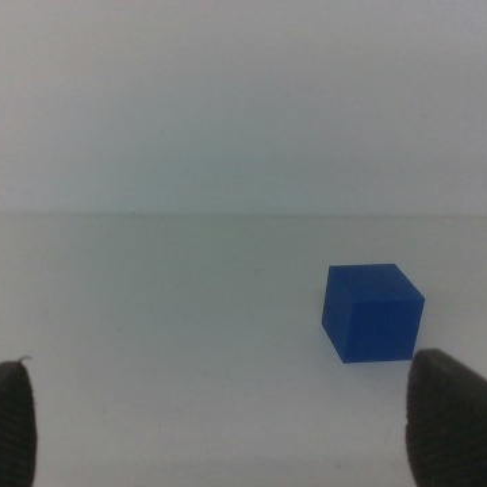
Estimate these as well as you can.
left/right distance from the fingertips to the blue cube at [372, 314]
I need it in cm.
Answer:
11.3 centimeters right
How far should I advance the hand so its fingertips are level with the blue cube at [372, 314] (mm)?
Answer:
269 millimeters
